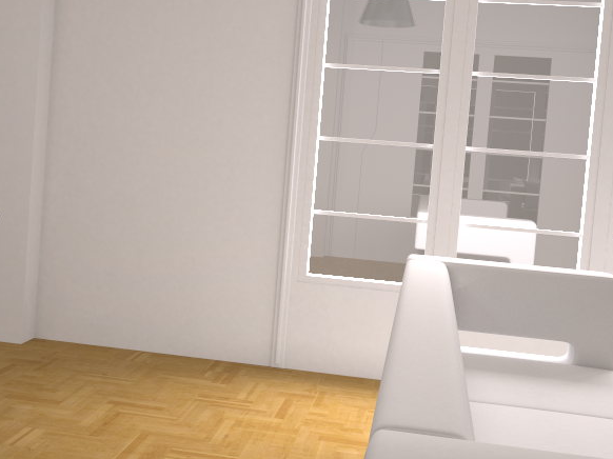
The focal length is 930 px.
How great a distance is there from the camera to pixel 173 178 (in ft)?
17.3

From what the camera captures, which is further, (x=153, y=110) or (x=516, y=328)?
(x=153, y=110)

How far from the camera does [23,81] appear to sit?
5.15 metres

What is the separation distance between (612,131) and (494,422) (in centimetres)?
272

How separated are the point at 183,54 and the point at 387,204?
1.42 metres

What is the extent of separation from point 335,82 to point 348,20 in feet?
1.14

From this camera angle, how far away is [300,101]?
16.8 feet

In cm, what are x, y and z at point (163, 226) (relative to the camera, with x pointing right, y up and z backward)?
(-82, 2, -530)

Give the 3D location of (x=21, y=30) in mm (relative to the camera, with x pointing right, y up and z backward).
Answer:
(-1604, 1124, -5122)

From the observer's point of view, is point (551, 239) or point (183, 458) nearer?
point (183, 458)

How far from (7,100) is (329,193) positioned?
6.21 feet

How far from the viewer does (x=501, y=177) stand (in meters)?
5.08

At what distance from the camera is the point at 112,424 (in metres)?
4.00

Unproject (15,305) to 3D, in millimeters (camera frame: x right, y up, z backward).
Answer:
(-1664, -437, -5261)

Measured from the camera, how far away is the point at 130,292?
211 inches

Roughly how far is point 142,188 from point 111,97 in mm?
558

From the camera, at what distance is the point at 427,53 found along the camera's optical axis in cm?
508

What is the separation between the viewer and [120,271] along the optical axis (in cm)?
535

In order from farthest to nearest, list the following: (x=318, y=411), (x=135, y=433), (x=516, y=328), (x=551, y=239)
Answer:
(x=551, y=239), (x=318, y=411), (x=135, y=433), (x=516, y=328)

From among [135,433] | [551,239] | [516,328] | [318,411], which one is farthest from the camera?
[551,239]

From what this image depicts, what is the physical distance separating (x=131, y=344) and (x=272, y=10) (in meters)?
2.07

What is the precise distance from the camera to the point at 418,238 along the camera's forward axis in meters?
5.16

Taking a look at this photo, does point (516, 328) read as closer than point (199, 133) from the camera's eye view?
Yes
